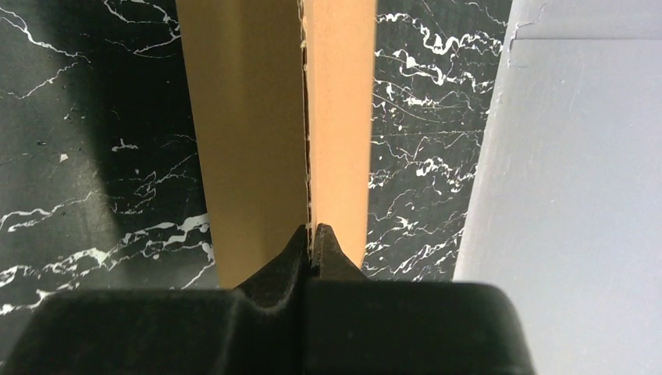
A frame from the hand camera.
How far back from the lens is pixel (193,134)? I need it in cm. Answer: 26.3
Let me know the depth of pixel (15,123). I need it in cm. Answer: 19.3
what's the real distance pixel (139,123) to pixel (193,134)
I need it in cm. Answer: 3.9
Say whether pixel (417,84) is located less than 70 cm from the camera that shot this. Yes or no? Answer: Yes.
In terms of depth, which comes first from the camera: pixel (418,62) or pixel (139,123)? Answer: pixel (139,123)
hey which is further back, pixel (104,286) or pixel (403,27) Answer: pixel (403,27)
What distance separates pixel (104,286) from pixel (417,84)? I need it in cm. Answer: 39.5
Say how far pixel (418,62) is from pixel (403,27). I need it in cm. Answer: 5.2
